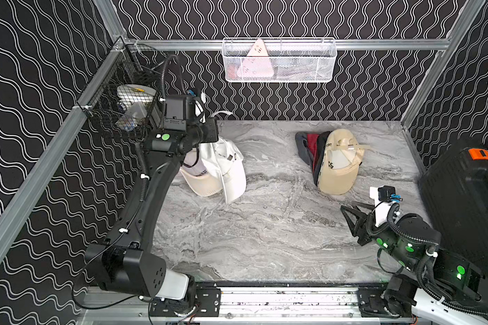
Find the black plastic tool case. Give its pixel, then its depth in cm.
(466, 190), 75.6 cm
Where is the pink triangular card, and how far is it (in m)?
(253, 67), 0.894 m
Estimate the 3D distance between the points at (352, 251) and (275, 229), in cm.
26.8
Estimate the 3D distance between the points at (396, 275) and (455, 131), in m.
0.56
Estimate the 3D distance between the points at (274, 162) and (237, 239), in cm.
35.1
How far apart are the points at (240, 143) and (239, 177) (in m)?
0.24
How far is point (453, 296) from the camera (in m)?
0.48
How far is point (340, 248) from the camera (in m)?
0.87
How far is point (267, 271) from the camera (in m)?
0.82
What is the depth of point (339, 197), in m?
0.99
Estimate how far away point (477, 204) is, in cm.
71.8
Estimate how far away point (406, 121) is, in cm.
123.5
